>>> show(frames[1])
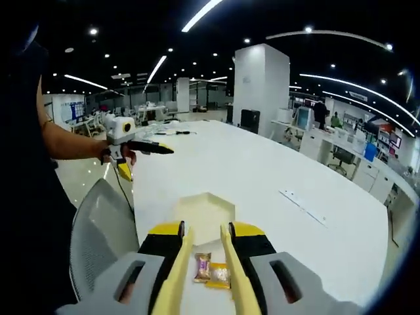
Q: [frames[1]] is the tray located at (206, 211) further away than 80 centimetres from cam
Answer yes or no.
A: no
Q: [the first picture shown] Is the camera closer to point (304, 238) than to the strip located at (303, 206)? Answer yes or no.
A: yes
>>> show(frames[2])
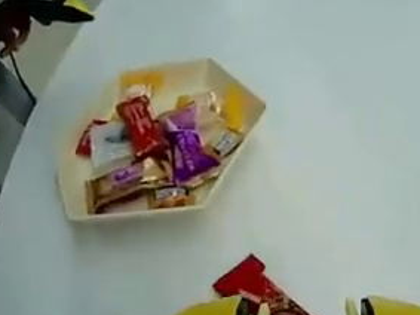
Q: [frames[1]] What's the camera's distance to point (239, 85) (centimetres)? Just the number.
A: 302.3
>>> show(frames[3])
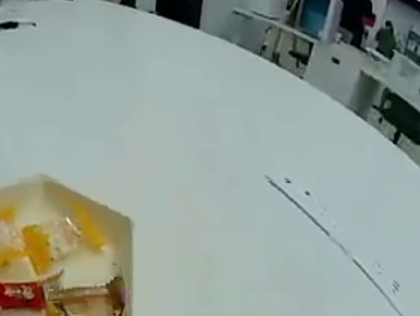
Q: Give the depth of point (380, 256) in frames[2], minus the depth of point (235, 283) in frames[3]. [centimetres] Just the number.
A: -11.2
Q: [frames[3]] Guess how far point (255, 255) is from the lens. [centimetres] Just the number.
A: 34.9
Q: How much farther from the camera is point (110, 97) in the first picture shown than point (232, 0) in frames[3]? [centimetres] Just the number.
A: 257.2
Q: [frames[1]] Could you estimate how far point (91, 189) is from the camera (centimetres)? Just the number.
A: 30.1
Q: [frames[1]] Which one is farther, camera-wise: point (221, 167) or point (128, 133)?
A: point (221, 167)
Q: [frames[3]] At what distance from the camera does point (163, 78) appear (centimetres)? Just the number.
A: 69.9
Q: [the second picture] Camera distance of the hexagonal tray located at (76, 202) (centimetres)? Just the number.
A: 26.1
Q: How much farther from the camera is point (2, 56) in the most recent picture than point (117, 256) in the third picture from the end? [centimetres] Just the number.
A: 41.9
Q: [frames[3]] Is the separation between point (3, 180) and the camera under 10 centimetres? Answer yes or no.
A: no
